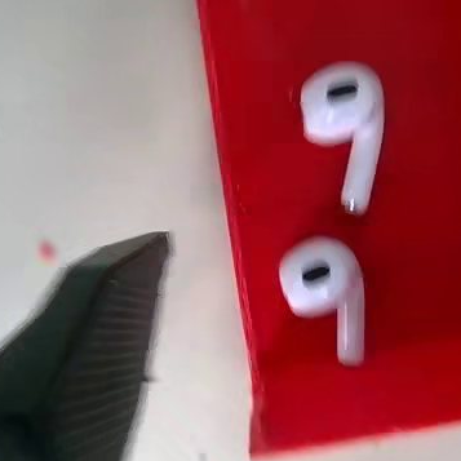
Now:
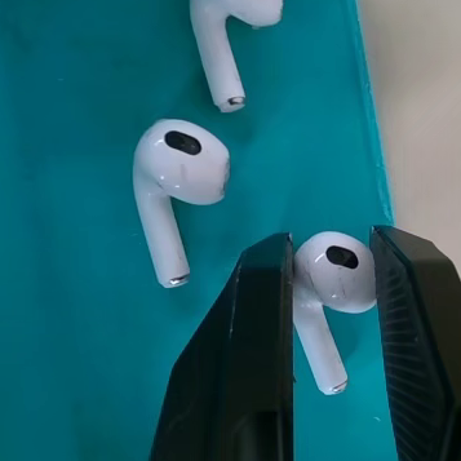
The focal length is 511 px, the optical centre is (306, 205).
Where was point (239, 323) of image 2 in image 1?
on the gripper
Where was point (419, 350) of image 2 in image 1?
on the gripper
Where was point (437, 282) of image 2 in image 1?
on the gripper
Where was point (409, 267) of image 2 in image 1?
on the gripper
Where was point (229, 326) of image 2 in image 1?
on the gripper
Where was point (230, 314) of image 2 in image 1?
on the gripper
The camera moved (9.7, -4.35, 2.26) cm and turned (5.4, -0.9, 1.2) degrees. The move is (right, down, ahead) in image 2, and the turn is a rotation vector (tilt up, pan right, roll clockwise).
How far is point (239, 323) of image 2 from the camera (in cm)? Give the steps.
Same point in image 1: it moves with the camera, so can't triangulate
Estimated depth ≈ 6.8 cm
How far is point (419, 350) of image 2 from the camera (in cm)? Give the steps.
Same point in image 1: it moves with the camera, so can't triangulate
Estimated depth ≈ 6.8 cm
